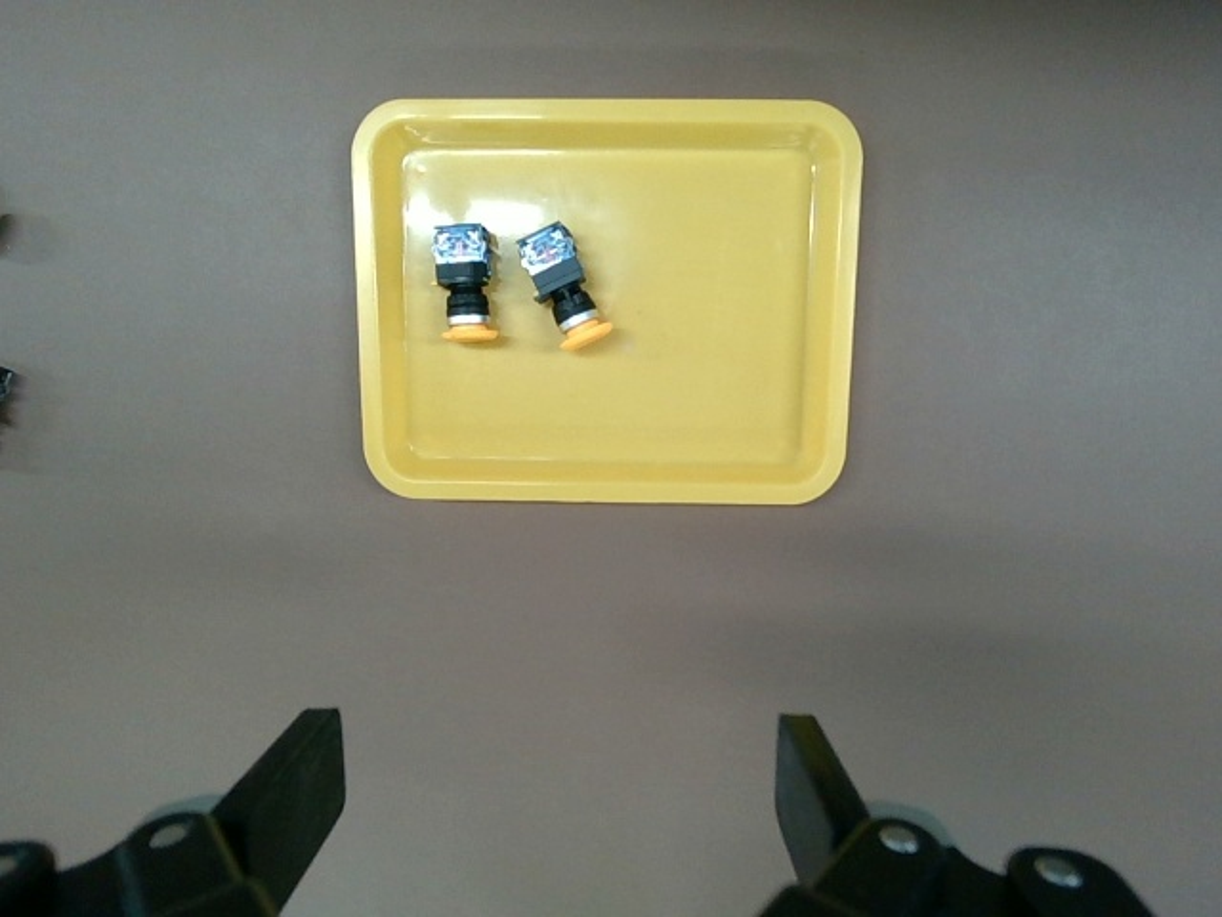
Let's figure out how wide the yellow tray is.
Best guess: 33.4 centimeters.
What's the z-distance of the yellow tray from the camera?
Around 51.1 centimeters.
